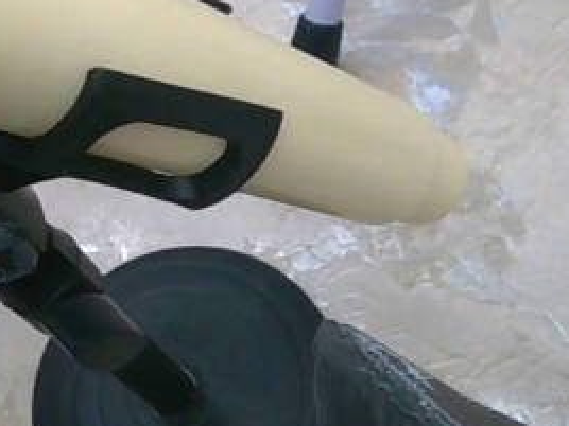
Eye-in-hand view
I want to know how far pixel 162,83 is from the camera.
~6.0 in

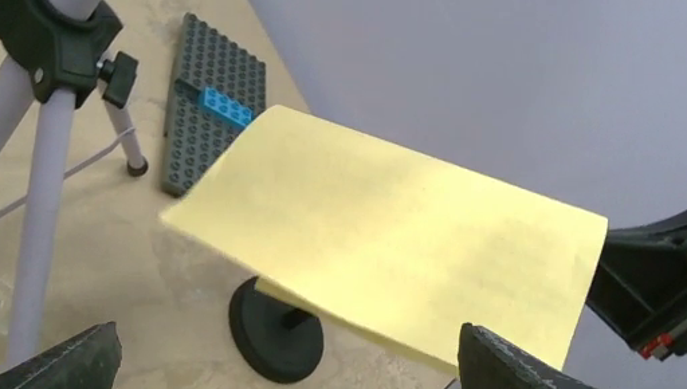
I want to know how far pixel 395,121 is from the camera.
~33.0 in

